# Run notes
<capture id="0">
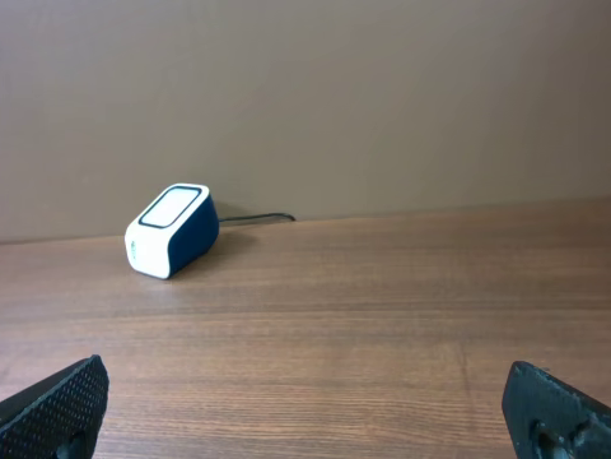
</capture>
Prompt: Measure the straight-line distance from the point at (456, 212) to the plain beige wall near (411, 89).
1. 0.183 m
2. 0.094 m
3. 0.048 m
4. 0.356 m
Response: 1.

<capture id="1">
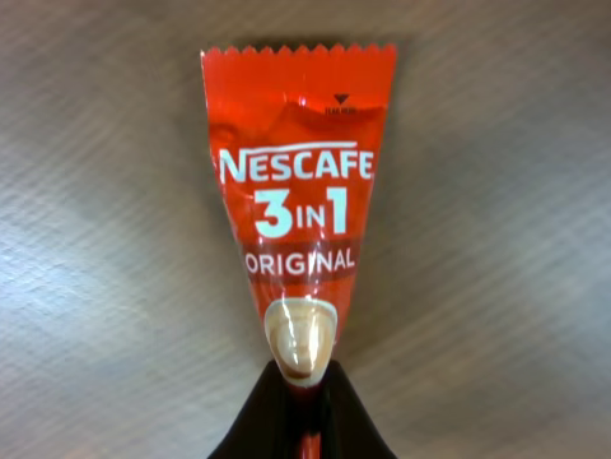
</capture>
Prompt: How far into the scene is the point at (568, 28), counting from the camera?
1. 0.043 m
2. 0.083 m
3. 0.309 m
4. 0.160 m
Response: 2.

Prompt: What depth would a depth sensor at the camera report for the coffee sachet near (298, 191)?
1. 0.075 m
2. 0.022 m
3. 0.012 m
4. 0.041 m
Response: 1.

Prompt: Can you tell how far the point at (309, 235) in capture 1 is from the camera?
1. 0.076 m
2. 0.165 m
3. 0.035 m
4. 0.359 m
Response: 1.

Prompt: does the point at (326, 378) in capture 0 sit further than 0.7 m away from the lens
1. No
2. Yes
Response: 1.

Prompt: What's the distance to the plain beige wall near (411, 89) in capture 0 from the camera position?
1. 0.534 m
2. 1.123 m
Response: 1.

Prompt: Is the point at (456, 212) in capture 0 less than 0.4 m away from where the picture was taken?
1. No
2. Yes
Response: 1.

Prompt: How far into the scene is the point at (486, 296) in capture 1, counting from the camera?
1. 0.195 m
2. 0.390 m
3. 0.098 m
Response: 3.

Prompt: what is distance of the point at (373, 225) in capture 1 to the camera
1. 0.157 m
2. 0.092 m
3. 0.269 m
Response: 2.

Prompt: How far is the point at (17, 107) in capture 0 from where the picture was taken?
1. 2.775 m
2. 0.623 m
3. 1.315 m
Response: 2.

